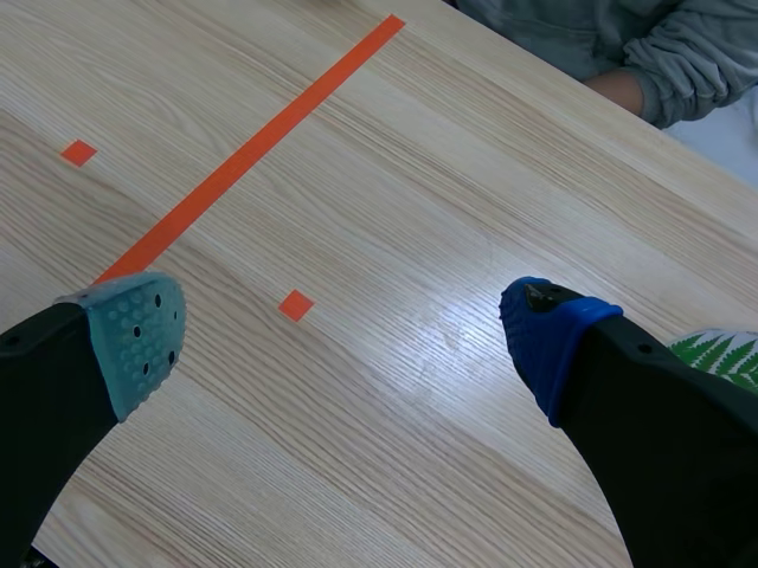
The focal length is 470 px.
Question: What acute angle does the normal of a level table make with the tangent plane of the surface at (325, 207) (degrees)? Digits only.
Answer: 90

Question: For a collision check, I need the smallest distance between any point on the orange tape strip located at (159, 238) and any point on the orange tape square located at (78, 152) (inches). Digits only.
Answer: 3.2

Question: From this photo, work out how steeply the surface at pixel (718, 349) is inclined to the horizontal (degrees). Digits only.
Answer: 69

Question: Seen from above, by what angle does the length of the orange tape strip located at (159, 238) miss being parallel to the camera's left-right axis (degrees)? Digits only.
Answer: 56

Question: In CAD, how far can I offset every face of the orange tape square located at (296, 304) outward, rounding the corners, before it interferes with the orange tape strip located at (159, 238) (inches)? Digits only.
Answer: 3.8

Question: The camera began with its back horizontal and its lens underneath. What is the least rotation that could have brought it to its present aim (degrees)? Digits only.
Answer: 25

